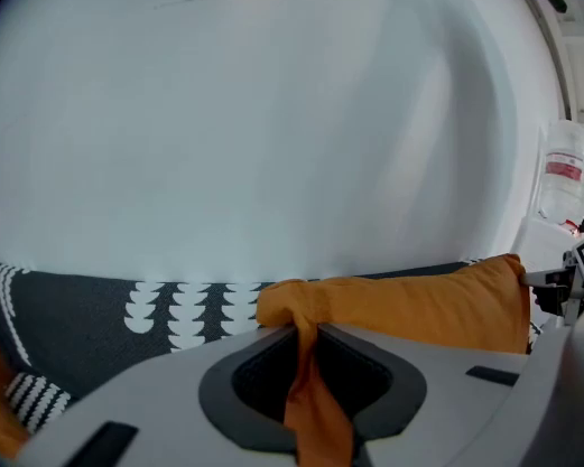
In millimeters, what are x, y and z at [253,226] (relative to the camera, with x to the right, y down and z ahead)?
(-46, -8, 203)

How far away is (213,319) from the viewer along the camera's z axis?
175mm

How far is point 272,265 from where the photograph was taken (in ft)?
0.739

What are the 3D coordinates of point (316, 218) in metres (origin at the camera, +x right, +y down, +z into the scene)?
(0.031, -0.019, 0.212)

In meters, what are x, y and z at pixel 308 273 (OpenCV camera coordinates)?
(0.024, 0.058, 0.239)

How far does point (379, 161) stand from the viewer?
196mm

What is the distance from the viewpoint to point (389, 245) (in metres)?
0.247

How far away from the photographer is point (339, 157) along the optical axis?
187 mm

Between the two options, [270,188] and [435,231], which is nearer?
[270,188]

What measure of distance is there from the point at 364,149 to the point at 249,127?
5.40 inches

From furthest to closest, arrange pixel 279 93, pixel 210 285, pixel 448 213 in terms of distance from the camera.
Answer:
pixel 448 213, pixel 210 285, pixel 279 93

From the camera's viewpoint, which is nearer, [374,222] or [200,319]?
[200,319]

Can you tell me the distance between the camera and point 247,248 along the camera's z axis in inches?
8.28

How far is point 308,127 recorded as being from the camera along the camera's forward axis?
6.73 inches

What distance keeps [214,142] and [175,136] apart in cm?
4.5

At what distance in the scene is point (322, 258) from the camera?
233mm

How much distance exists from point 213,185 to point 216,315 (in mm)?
148

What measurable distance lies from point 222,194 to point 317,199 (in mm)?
111

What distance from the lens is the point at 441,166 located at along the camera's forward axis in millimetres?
209

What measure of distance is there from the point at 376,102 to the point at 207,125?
19.7 cm

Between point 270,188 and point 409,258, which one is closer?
point 270,188

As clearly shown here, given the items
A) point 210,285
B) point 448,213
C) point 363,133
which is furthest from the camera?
point 448,213

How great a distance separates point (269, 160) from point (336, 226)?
0.118 meters
